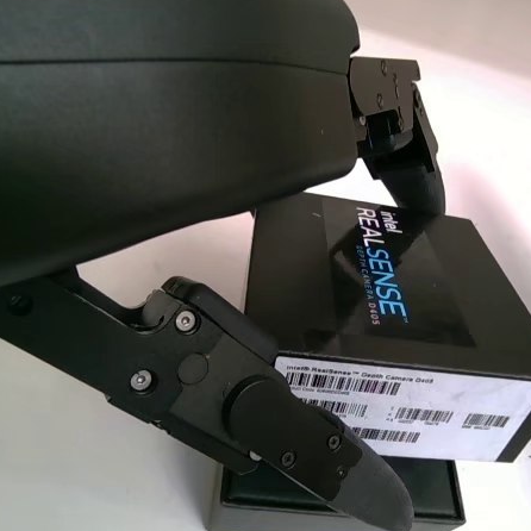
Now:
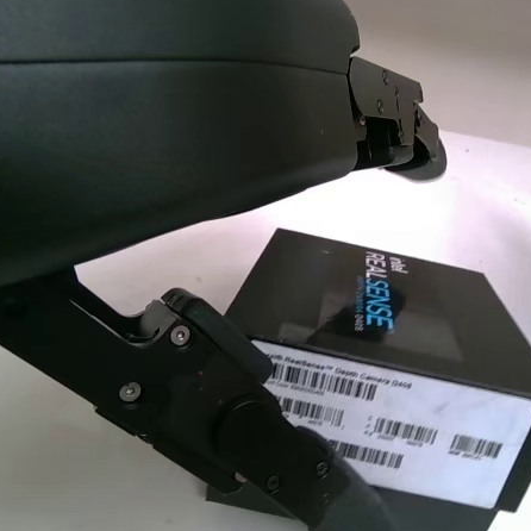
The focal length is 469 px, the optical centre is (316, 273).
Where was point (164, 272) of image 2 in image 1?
[117, 263]
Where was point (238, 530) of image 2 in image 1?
out of view
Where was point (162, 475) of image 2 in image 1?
[156, 505]
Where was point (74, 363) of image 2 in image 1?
on the gripper
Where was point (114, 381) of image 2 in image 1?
on the gripper
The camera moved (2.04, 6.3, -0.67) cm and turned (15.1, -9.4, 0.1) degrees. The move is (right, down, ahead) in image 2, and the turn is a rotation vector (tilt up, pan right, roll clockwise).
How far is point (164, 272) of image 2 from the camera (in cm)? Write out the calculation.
In image 1: (117, 263)
Lens distortion: small
With the camera's turn undone = (117, 263) rotated by (-15.1, 9.4, -0.1) degrees = (199, 387)
Parallax in y = 387 - 272 = 115 px
Pixels from centre = 387 - 273 = 114 px
Depth = (focal length × move down - pixels from centre × move ahead) / parallax = (469 × 6.3 - 114 × (-0.67)) / 115 = (2954.7 - (-76.38)) / 115 = 3031.08 / 115 = 26.4 cm
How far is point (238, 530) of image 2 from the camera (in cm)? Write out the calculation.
In image 1: out of view, so can't triangulate
Depth by eye ≈ 15.3 cm
